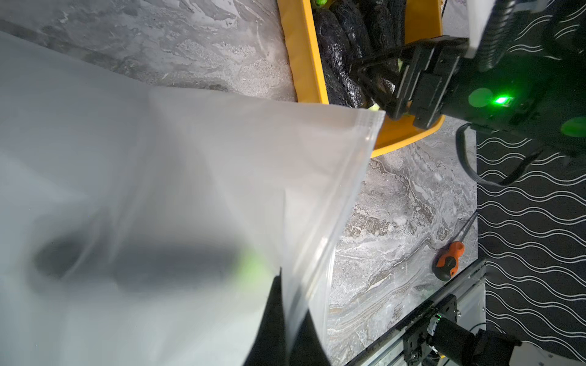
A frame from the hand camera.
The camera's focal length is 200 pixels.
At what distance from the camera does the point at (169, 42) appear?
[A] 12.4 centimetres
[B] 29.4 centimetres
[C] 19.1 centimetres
C
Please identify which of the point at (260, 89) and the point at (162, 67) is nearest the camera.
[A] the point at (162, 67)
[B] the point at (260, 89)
A
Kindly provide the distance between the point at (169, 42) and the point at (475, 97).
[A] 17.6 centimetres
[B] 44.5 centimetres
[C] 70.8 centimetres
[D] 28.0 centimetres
D
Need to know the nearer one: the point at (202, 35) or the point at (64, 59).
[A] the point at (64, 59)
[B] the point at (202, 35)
A
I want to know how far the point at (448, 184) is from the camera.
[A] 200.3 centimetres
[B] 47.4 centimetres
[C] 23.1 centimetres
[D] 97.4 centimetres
B
